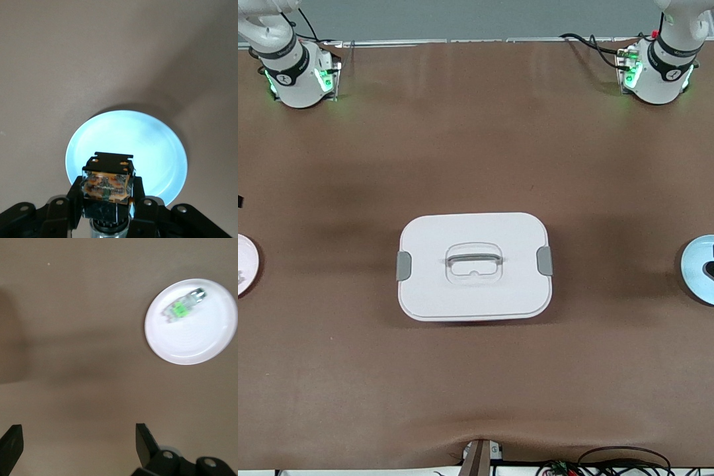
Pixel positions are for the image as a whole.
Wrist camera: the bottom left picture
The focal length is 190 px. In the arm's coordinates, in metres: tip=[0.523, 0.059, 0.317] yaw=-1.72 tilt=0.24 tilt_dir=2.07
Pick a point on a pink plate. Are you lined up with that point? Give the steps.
Pink plate: at (191, 321)
Spot straight below the gripper: (111, 348)
Error right in the image ~ 0.176 m
Error up in the image ~ 0.066 m
Image right, in the arm's axes = (cos(yaw), sin(yaw)) = (cos(-1.72), sin(-1.72)) = (-0.149, -0.989)
Image up, in the arm's axes = (-sin(yaw), cos(yaw)) = (0.989, -0.149)
Move = error right * image right + error up * image up = 0.176 * (-0.149, -0.989) + 0.066 * (0.989, -0.149) = (0.039, -0.184) m
New position = tip + move = (0.523, 0.059) + (0.039, -0.184) = (0.562, -0.125) m
Distance to move = sqrt(0.039**2 + (-0.184)**2) = 0.188 m
Lined up (within 0.02 m)? 0.188 >= 0.02, so no
